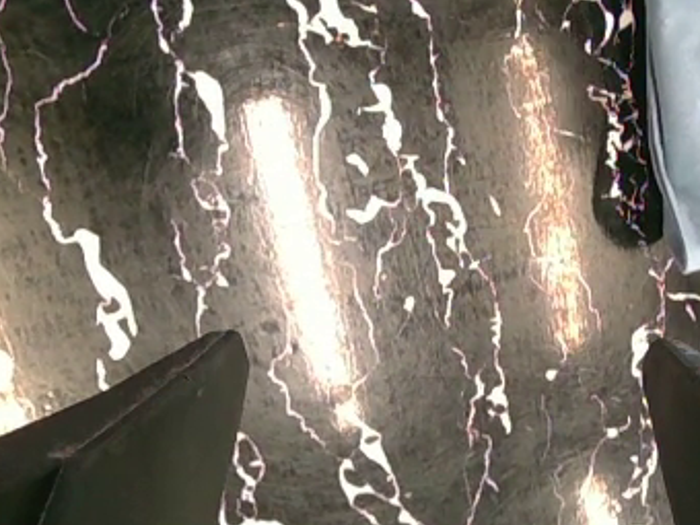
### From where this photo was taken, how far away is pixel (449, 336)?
14.7 inches.

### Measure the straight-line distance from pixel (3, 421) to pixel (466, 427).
7.9 inches

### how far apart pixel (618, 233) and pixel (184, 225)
Somewhere around 8.2 inches.

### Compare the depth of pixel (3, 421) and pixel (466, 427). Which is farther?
Farther: pixel (466, 427)

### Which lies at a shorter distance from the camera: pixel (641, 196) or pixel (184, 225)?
It looks like pixel (184, 225) is nearer.

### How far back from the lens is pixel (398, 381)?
It's 14.6 inches away.

